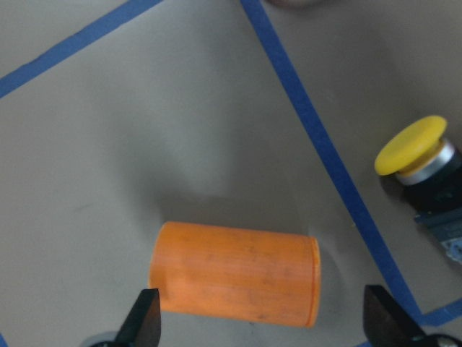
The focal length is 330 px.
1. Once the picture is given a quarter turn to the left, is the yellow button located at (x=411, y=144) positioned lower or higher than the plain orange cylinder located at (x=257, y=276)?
Higher.
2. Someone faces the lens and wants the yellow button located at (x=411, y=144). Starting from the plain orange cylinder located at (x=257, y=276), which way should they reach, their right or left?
Left.
